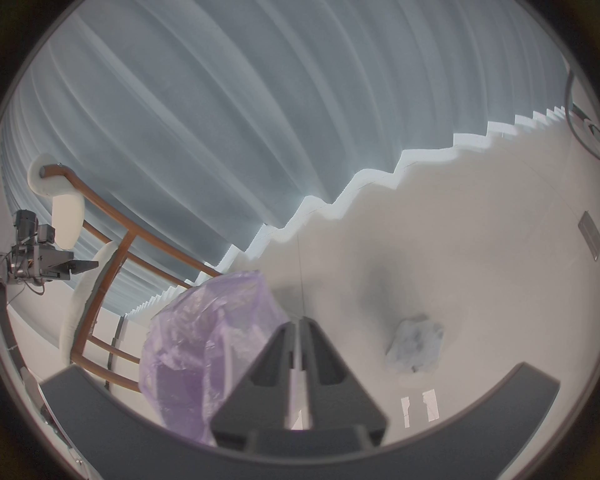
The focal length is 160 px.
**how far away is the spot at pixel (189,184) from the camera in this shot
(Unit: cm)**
It's roughly 43 centimeters from the lens.

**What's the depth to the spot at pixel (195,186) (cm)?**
Roughly 44 centimeters from the viewpoint.

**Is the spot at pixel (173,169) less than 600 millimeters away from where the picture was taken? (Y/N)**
Y.

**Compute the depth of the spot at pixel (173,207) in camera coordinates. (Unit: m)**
It's roughly 0.50 meters from the lens.

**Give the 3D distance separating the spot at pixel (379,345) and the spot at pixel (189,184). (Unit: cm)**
~64 centimeters

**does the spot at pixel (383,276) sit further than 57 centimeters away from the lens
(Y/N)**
N.

